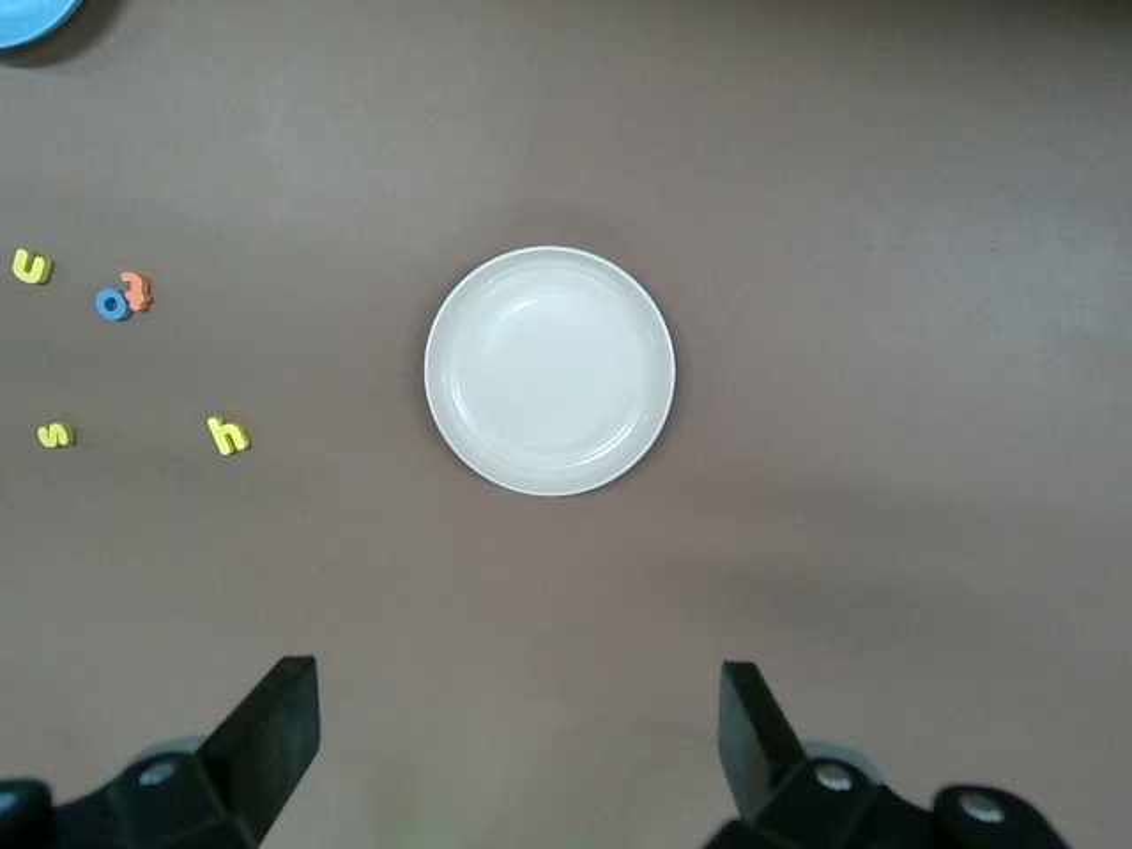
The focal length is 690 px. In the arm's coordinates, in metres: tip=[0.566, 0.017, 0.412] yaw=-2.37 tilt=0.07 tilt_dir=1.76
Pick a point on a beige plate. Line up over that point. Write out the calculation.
Beige plate: pixel (550, 370)
Spot straight below the gripper: (570, 415)
Offset right in the image ≈ -0.015 m
Offset up in the image ≈ 0.037 m
Image right, in the arm's axes = (cos(yaw), sin(yaw)) = (cos(-2.37), sin(-2.37)) = (-0.717, -0.697)
Image up, in the arm's axes = (-sin(yaw), cos(yaw)) = (0.697, -0.717)
Move = offset right · image right + offset up · image up = -0.015 · (-0.717, -0.697) + 0.037 · (0.697, -0.717) = (0.037, -0.016) m
New position = tip + move = (0.566, 0.017) + (0.037, -0.016) = (0.603, 0.001) m
Length of the move = √(0.037² + (-0.016)²) = 0.040 m
Lined up to begin with (within 0.02 m)? 0.040 ≥ 0.02, so no
